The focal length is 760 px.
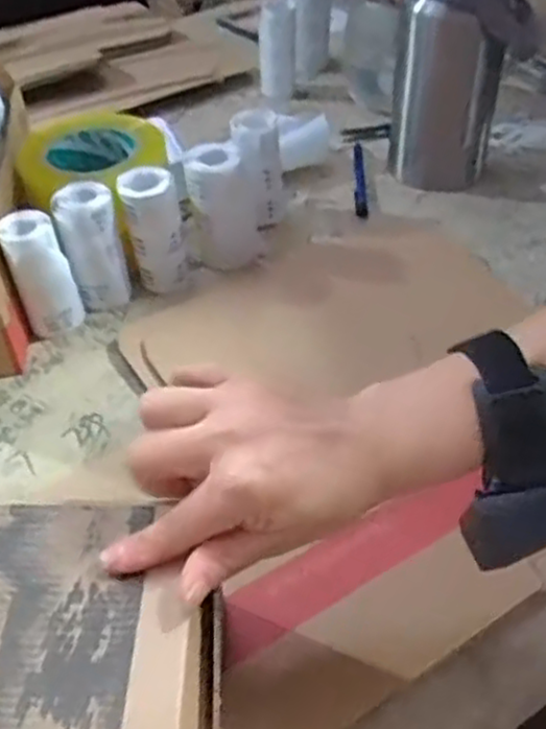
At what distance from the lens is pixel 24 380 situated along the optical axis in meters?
0.609

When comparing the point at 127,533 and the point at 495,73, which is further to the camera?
the point at 495,73

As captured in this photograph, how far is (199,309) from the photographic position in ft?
2.092

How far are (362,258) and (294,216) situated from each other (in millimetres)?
99

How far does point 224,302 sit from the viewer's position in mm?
653

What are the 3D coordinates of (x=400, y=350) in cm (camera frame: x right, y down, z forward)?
(10.4, -1.0, 62.0)

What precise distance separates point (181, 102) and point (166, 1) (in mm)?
1864

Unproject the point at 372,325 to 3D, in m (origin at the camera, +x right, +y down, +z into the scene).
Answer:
(0.083, -0.032, 0.640)

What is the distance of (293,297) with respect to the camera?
0.657 m

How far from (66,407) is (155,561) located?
0.892 feet

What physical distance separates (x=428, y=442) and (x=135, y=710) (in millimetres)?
169

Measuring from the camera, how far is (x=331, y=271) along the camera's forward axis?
2.246 ft

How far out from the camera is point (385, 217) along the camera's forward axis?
0.755m

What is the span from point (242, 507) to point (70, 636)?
92 mm

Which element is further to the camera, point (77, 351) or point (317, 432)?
point (77, 351)

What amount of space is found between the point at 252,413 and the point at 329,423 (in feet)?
0.119

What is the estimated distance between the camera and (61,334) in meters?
0.640

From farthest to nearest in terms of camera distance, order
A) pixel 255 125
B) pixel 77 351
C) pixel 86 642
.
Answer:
pixel 255 125
pixel 77 351
pixel 86 642

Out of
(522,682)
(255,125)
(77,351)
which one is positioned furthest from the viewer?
(255,125)

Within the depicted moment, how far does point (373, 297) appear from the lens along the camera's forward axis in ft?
2.174

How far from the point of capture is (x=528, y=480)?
34.5 centimetres

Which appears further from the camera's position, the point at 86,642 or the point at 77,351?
the point at 77,351

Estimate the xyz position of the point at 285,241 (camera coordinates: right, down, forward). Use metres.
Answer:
(0.013, -0.114, 0.729)
